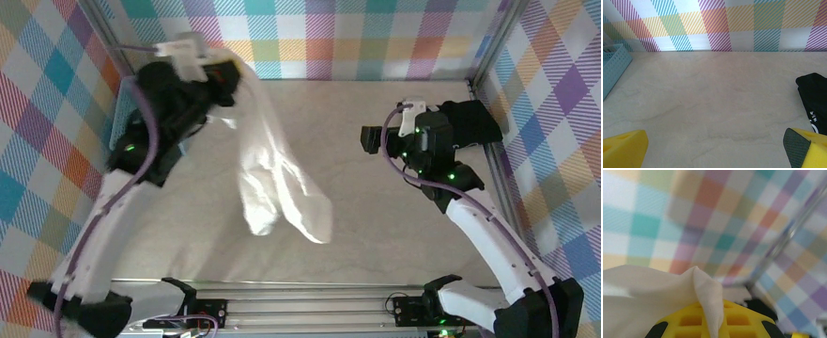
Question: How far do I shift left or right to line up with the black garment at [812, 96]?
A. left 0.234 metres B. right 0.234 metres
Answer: B

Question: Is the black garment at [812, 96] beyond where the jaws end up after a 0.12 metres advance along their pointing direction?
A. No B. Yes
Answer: B

